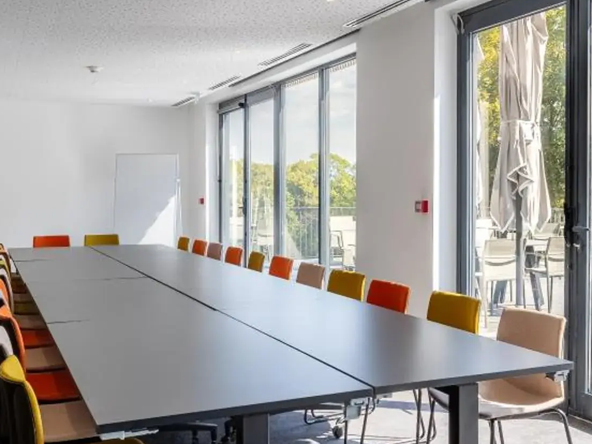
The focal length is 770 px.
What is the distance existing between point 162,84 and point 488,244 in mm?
5922

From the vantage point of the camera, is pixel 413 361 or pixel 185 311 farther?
pixel 185 311

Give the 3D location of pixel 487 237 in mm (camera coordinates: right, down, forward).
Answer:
(1453, 113, 5720)

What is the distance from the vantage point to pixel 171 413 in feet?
6.90

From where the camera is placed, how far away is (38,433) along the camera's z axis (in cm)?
230

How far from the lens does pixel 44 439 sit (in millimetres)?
2667

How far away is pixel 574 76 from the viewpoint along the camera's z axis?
4.68 meters

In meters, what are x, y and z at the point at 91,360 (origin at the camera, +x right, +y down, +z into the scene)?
(-0.71, 0.48, 2.74)

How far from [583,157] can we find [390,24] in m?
2.47

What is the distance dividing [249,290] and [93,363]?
2023 millimetres

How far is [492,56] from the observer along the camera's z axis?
5648 millimetres

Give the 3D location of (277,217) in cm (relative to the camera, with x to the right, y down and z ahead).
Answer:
(-23, -7, 1022)

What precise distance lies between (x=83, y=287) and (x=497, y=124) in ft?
10.2

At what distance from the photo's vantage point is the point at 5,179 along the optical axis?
40.3ft

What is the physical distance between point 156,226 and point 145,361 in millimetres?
10278

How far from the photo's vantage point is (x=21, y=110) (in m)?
12.4

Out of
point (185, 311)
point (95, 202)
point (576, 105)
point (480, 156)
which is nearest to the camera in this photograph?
point (185, 311)

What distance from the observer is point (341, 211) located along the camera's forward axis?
8.52 metres

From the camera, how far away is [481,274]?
5.81 m

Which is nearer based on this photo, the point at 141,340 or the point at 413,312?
the point at 141,340

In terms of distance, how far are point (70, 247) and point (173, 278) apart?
3.31m

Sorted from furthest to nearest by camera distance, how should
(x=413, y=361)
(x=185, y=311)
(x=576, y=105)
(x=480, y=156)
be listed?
(x=480, y=156) → (x=576, y=105) → (x=185, y=311) → (x=413, y=361)
